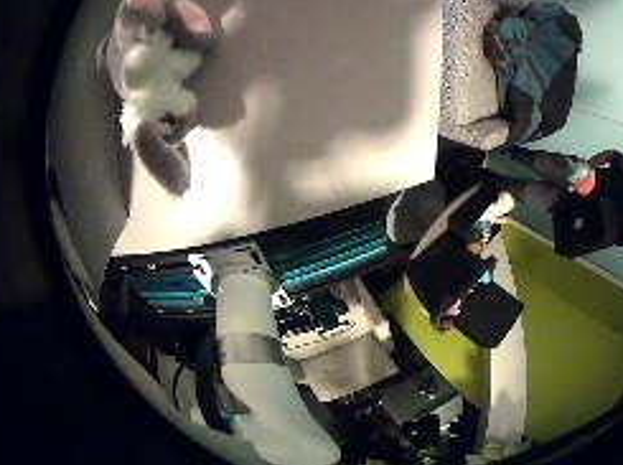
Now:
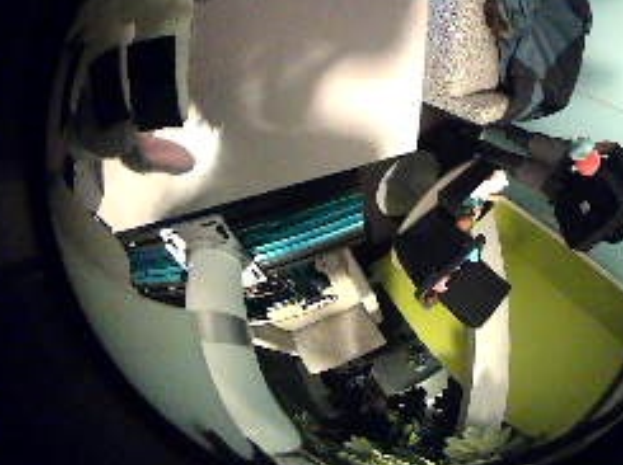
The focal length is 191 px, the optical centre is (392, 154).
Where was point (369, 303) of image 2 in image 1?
[382, 331]
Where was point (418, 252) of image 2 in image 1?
[431, 278]
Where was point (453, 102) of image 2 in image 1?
[459, 131]
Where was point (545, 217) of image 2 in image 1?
[551, 235]
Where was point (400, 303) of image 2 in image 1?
[411, 331]
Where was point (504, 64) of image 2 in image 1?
[503, 92]
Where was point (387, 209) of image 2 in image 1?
[397, 237]
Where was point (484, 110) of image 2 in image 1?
[487, 136]
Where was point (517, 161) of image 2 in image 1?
[521, 182]
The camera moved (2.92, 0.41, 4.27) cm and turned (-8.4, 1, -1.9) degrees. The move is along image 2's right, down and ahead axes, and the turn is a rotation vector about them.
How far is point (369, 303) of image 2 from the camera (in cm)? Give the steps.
Match in image 1: (382, 331)
Lens distortion: too large to triangulate
Depth by eye ~ 99.6 cm
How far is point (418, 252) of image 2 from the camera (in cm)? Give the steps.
Match in image 1: (431, 278)
Lens distortion: too large to triangulate
Depth by eye ~ 82.1 cm
